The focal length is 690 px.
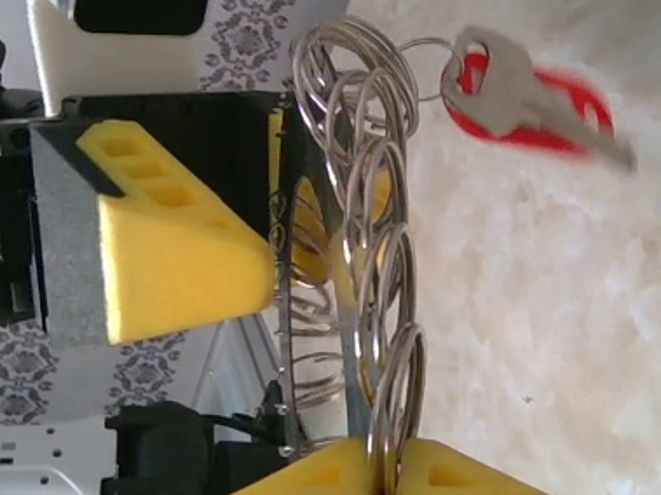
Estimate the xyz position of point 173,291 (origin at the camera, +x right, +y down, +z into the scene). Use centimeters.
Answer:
(-3.4, 1.0, 15.3)

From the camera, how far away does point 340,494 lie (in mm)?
77

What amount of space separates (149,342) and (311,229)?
26.68 inches

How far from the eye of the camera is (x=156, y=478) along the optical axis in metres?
0.486

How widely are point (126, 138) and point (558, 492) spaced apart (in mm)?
249

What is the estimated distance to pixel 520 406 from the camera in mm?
344

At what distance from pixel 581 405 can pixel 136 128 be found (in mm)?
231

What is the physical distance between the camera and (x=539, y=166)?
14.24 inches

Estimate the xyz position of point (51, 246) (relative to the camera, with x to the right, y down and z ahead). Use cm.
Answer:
(-6.7, 0.0, 17.2)

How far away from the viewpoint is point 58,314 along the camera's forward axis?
0.178m

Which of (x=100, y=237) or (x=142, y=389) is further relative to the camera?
(x=142, y=389)

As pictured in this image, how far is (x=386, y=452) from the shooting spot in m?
0.083

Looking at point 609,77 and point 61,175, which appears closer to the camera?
point 61,175

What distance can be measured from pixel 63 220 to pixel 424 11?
41.3cm

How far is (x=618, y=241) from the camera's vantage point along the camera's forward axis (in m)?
0.303

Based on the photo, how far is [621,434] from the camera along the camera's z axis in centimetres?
28.4

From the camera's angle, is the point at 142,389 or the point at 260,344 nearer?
the point at 260,344
